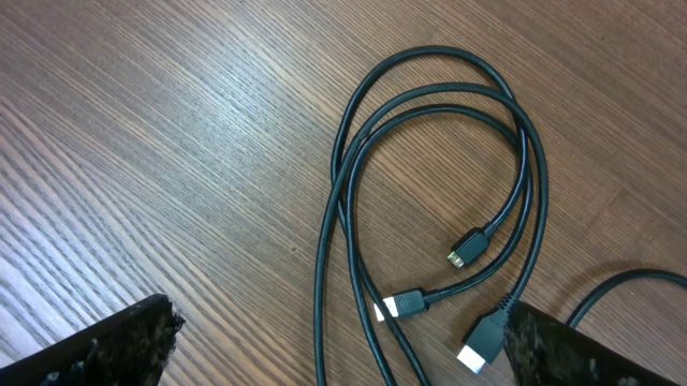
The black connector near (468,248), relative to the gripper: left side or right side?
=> right
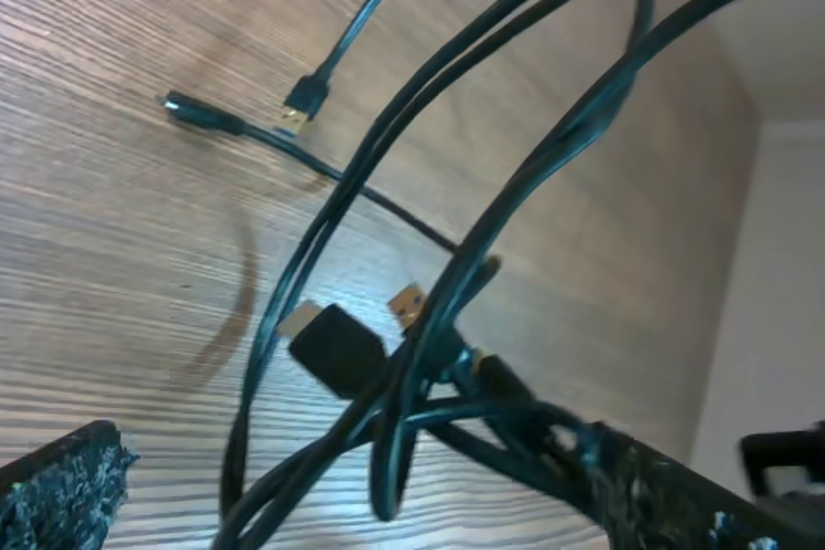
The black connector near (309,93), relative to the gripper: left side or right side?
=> left
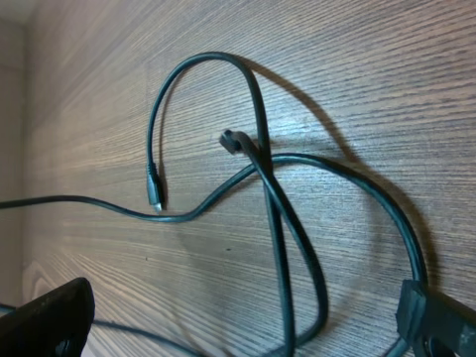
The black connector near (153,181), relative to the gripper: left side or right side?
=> left
